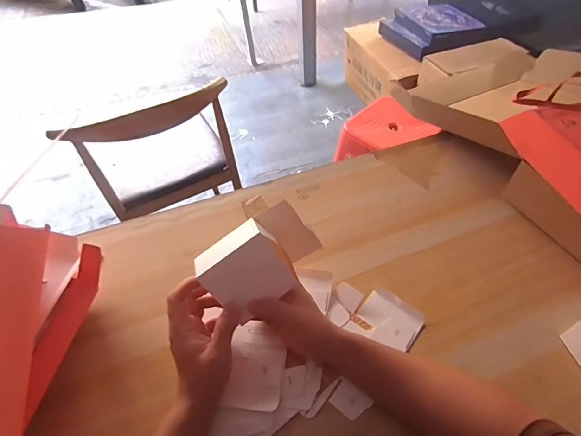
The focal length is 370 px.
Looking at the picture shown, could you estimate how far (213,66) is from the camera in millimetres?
2522

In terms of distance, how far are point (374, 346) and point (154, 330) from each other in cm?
31.9

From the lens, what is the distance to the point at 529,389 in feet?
1.479

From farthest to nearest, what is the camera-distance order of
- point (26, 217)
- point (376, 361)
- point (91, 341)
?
point (26, 217), point (91, 341), point (376, 361)

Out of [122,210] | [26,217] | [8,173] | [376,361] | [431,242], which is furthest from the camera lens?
[8,173]

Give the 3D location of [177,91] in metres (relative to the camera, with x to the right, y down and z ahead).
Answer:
(-0.668, -0.761, 2.301)

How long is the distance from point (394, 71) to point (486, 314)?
5.039ft

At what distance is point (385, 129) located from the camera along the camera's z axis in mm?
1261

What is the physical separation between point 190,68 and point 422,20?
57.76 inches

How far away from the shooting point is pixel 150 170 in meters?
1.252

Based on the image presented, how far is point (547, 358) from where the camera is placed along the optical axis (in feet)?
1.531

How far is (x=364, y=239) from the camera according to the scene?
0.603 meters

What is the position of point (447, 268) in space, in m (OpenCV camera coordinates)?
(0.237, 0.077, 0.541)

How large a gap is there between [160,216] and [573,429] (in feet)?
2.159

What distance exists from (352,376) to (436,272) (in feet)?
0.655

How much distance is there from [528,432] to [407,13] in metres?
2.010

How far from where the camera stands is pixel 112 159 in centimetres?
127.8

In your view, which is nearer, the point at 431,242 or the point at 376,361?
the point at 376,361

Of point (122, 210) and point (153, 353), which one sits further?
point (122, 210)

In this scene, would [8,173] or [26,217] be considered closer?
[26,217]

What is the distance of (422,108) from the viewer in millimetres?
710

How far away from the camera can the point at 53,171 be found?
6.197 feet

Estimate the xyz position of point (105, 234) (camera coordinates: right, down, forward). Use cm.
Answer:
(-28.7, 2.6, 60.8)
